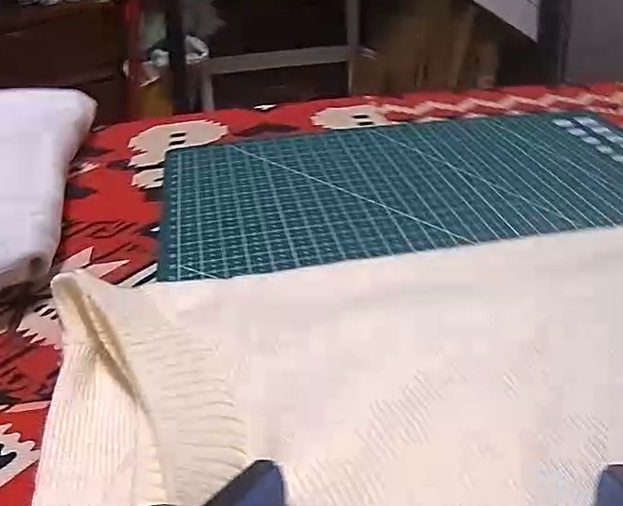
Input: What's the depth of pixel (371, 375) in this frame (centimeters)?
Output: Roughly 19.8cm.
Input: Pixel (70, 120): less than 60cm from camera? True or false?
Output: True
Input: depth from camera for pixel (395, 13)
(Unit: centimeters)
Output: It's 177.0cm away.
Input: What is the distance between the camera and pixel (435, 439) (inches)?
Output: It's roughly 6.9in from the lens.
